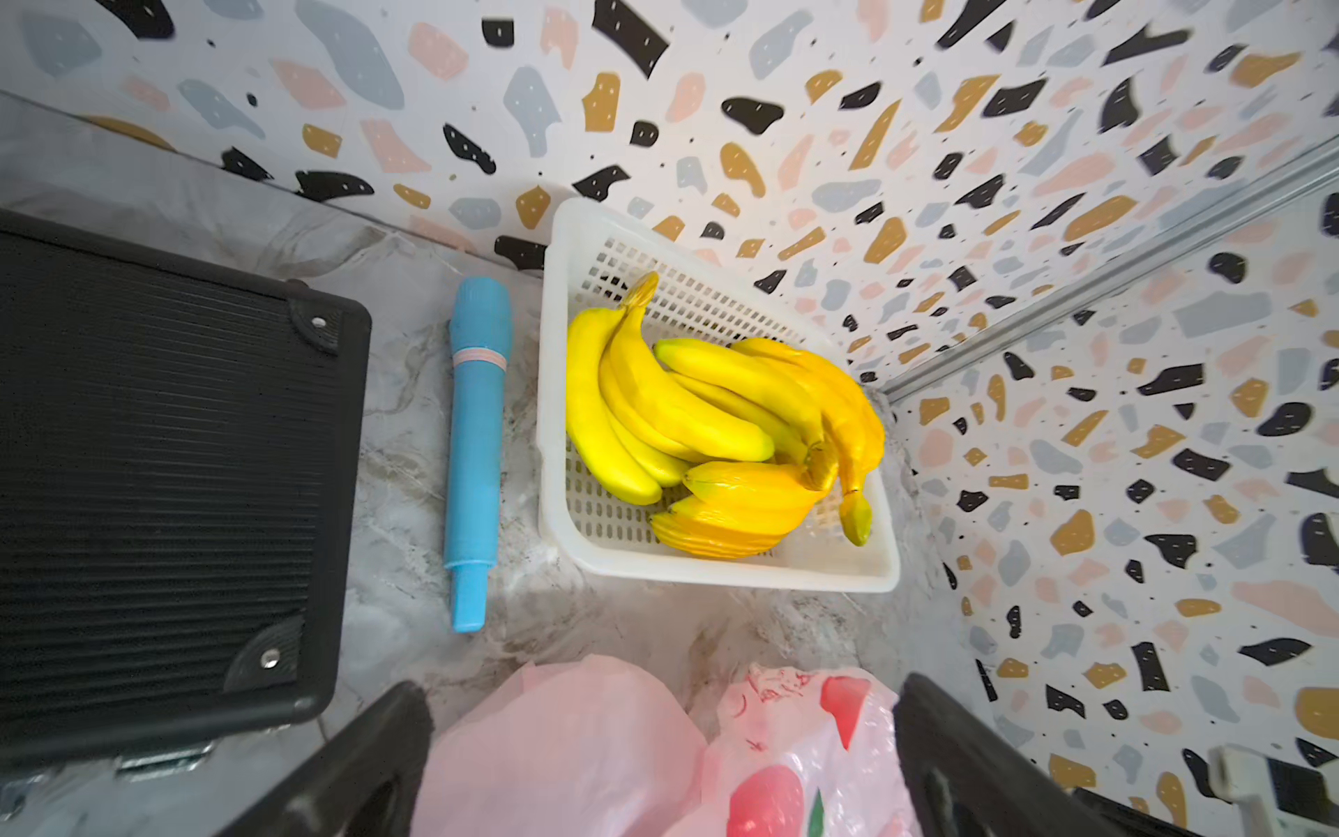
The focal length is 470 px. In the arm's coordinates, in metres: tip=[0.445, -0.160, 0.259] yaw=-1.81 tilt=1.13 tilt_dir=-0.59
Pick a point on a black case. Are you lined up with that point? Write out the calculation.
Black case: at (167, 471)
Where the gripper would land if lowered straight down: (437, 724)
Error right in the picture ≈ -0.128 m
Error up in the picture ≈ 0.084 m
Picture right, in the arm's axes = (cos(yaw), sin(yaw)) = (cos(-1.81), sin(-1.81)) = (-0.237, -0.972)
Picture up, in the arm's axes = (-sin(yaw), cos(yaw)) = (0.972, -0.237)
Move = error right × picture right + error up × picture up = -0.128 × (-0.237, -0.972) + 0.084 × (0.972, -0.237) = (0.112, 0.105) m
New position = tip + move = (0.445, -0.160) + (0.112, 0.105) = (0.557, -0.055) m
Distance to move = √(0.112² + 0.105²) = 0.154 m
Lined up (within 0.02 m)? 0.154 ≥ 0.02, so no
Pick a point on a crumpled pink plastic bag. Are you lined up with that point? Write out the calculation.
Crumpled pink plastic bag: at (617, 745)
Where the gripper would land if lowered straight down: (437, 724)
Error right in the picture ≈ 0.090 m
Error up in the picture ≈ -0.009 m
Picture right, in the arm's axes = (cos(yaw), sin(yaw)) = (cos(-1.81), sin(-1.81)) = (-0.237, -0.972)
Picture up, in the arm's axes = (-sin(yaw), cos(yaw)) = (0.972, -0.237)
Move = error right × picture right + error up × picture up = 0.090 × (-0.237, -0.972) + (-0.009) × (0.972, -0.237) = (-0.030, -0.085) m
New position = tip + move = (0.445, -0.160) + (-0.030, -0.085) = (0.415, -0.245) m
Distance to move = √((-0.030)² + (-0.085)²) = 0.090 m
Lined up (within 0.02 m)? 0.090 ≥ 0.02, so no
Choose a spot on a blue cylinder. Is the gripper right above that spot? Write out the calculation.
Blue cylinder: at (475, 449)
Where the gripper would land if lowered straight down: (437, 724)
Error right in the picture ≈ -0.004 m
Error up in the picture ≈ 0.146 m
Picture right, in the arm's axes = (cos(yaw), sin(yaw)) = (cos(-1.81), sin(-1.81)) = (-0.237, -0.972)
Picture up, in the arm's axes = (-sin(yaw), cos(yaw)) = (0.972, -0.237)
Move = error right × picture right + error up × picture up = -0.004 × (-0.237, -0.972) + 0.146 × (0.972, -0.237) = (0.143, -0.031) m
New position = tip + move = (0.445, -0.160) + (0.143, -0.031) = (0.588, -0.191) m
Distance to move = √(0.143² + (-0.031)²) = 0.146 m
Lined up (within 0.02 m)? 0.146 ≥ 0.02, so no
